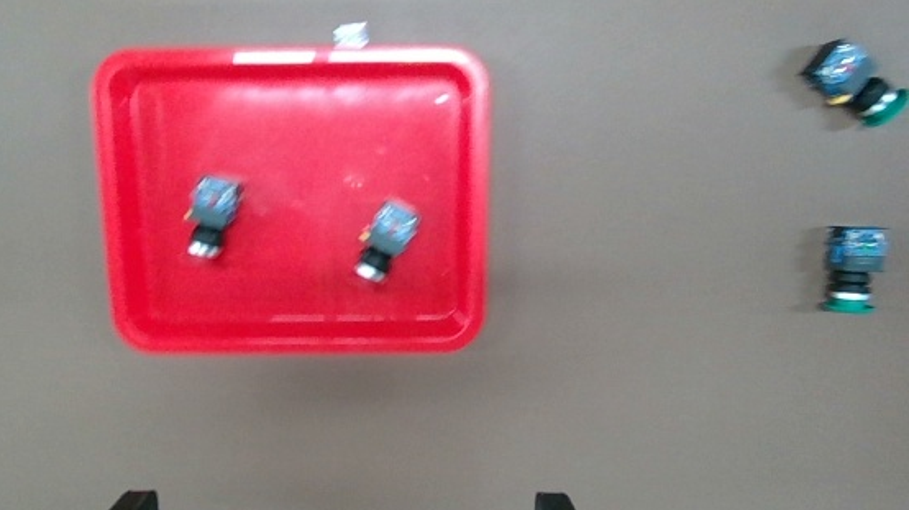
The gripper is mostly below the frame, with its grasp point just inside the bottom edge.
### How far in front of the tool tip does the red tray at (294,309) sit along the gripper's axis, ignoring sideways offset in millimeters? Digits only.
427

### Which way should the end effector shift to line up with the red tray at (294,309), left or right?
left

